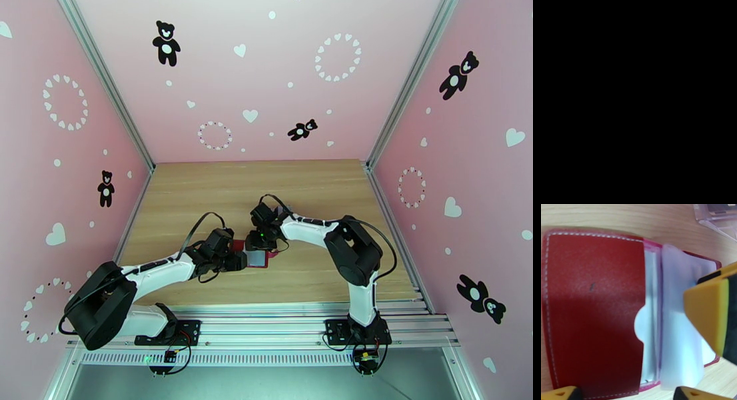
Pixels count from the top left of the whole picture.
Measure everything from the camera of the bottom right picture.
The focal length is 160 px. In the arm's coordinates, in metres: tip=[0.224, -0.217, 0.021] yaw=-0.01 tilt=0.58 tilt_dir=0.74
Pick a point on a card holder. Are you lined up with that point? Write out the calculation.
Card holder: pixel (592, 309)
Going straight down, the gripper lands at: (622, 388)
Error right in the picture: about -0.018 m
Error up in the picture: about 0.051 m
Picture right, in the arm's axes = (cos(yaw), sin(yaw)) = (cos(-0.01), sin(-0.01)) = (1.000, -0.010)
Picture up, in the arm's axes = (-sin(yaw), cos(yaw)) = (0.010, 1.000)
Move = error right * picture right + error up * picture up = -0.018 * (1.000, -0.010) + 0.051 * (0.010, 1.000) = (-0.017, 0.051) m
New position = tip + move = (0.224, -0.217) + (-0.017, 0.051) = (0.207, -0.166) m
Distance to move = sqrt((-0.017)^2 + 0.051^2) = 0.054 m
Lined up (within 0.02 m)? 0.054 >= 0.02, so no
